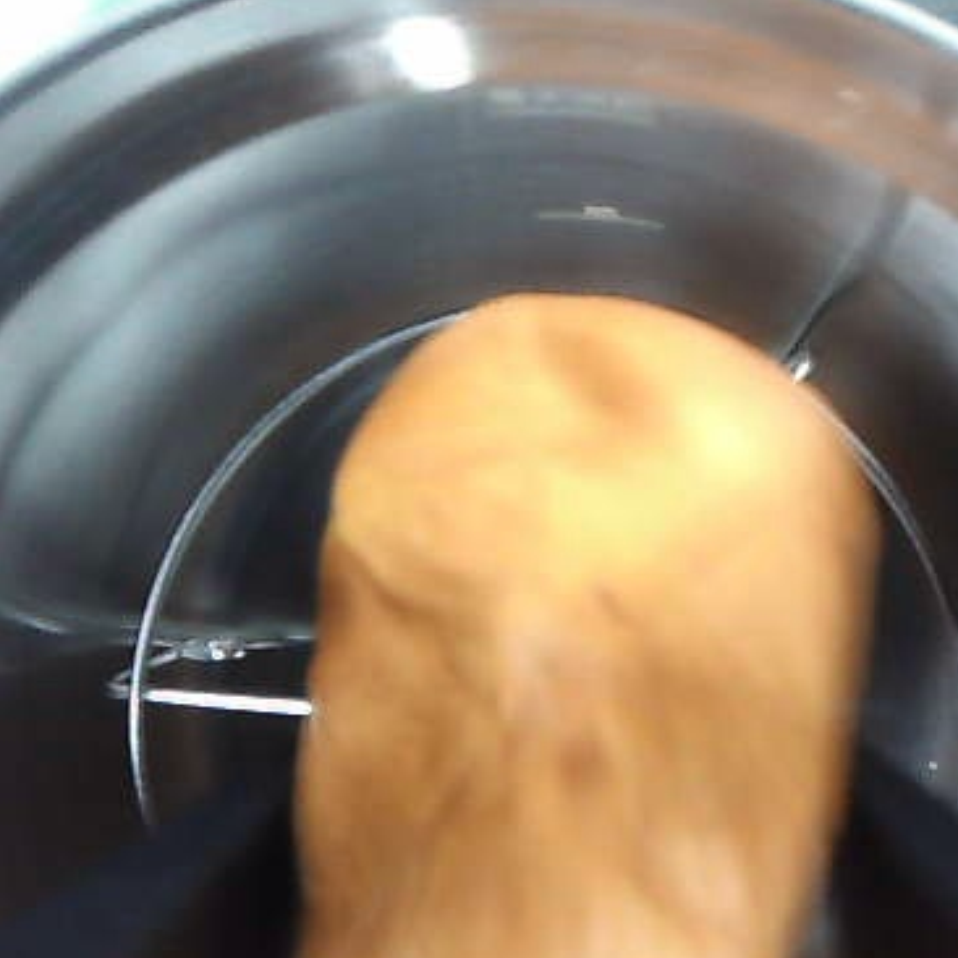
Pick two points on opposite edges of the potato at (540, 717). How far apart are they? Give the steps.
Real span ≈ 4.4 cm
Edges: (313, 691), (849, 753)
Span in the image = √((849 − 313)² + (753 − 691)²) = 540 px
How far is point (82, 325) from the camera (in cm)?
11.8
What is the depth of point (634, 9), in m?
0.107
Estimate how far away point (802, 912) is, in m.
0.091
